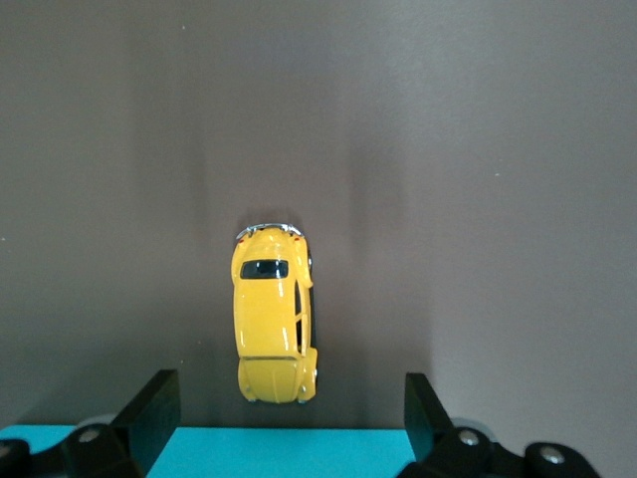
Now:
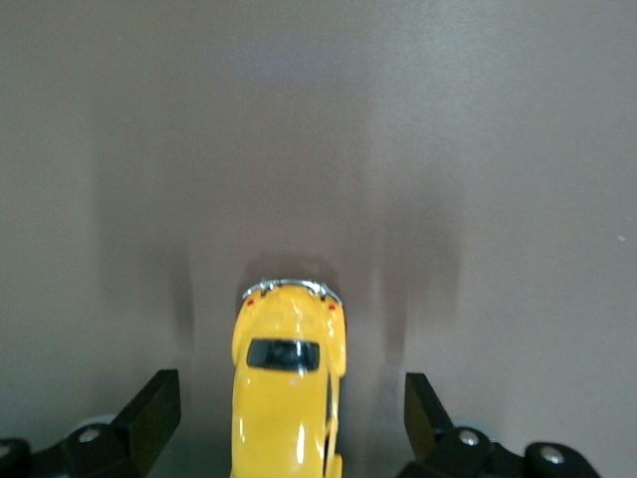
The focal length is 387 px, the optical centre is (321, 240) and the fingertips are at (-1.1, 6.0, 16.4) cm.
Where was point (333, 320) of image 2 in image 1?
[298, 246]
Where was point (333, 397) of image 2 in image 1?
[302, 298]
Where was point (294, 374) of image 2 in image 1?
[272, 280]
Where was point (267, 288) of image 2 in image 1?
[252, 231]
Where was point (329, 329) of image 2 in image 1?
[295, 252]
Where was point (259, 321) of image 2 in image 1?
[248, 251]
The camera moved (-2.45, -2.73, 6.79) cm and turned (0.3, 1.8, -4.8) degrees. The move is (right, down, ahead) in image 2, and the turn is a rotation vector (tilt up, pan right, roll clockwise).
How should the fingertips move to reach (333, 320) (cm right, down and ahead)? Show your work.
Match in image 1: (298, 246)
Lens distortion: small
Without the rotation = (298, 246) rotated by (-0.3, -1.8, 4.8) degrees = (285, 246)
Parallax in y = 246 - 320 = -74 px
Pixels from centre = 246 - 240 = 6 px
Depth = (focal length * move down - pixels from centre * move ahead) / parallax = (387 * (-2.73) - 6 * 6.79) / (-74) = (-1056.51 - 40.74) / (-74) = -1097.25 / (-74) = 14.8 cm
Right of the camera = (x - centre x) * depth / focal length = (333 - 321) * 14.8 / 387 = 0.5 cm
Down from the camera = (y - centre y) * depth / focal length = (320 - 240) * 14.8 / 387 = 3.1 cm
From the fingertips = (right, down, depth) - fingertips = (0.5, 3.1, 14.8) - (-1.1, 6.0, 16.4) = (1.6, -2.9, -1.6) cm
Between the fingers? no
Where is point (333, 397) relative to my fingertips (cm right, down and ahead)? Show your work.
Match in image 1: (302, 298)
Lens distortion: small
Without the rotation = (302, 298) rotated by (-0.3, -1.8, 4.8) degrees = (285, 298)
Parallax in y = 298 - 397 = -99 px
Pixels from centre = 298 - 240 = 58 px
Depth = (focal length * move down - pixels from centre * move ahead) / parallax = (387 * (-2.73) - 58 * 6.79) / (-99) = (-1056.51 - 393.82) / (-99) = -1450.33 / (-99) = 14.6 cm
Right of the camera = (x - centre x) * depth / focal length = (333 - 321) * 14.6 / 387 = 0.5 cm
Down from the camera = (y - centre y) * depth / focal length = (397 - 240) * 14.6 / 387 = 5.9 cm
From the fingertips = (right, down, depth) - fingertips = (0.5, 5.9, 14.6) - (-1.1, 6.0, 16.4) = (1.6, -0.1, -1.8) cm
Between the fingers? yes
